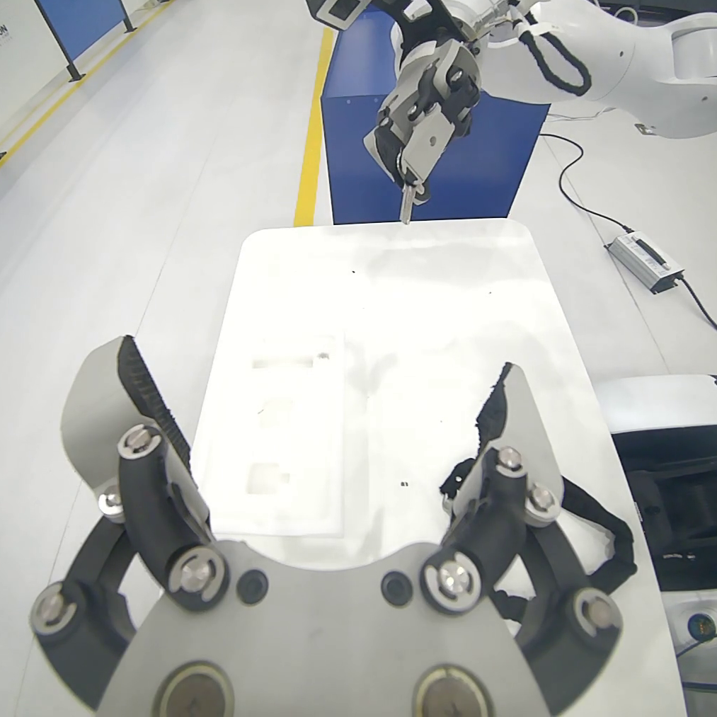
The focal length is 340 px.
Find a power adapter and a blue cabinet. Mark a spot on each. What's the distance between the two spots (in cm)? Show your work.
Power adapter: at (645, 262), depth ~ 126.6 cm
Blue cabinet: at (437, 182), depth ~ 70.4 cm
Offset across the image ~ 102.4 cm
Depth offset = 126.6 - 70.4 = 56.2 cm
Total distance = sqrt(offset across the image**2 + depth offset**2) = sqrt(102.4**2 + 56.2**2) = 116.8 cm
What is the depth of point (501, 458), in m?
0.084
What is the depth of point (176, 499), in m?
0.075
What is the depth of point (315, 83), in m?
2.446
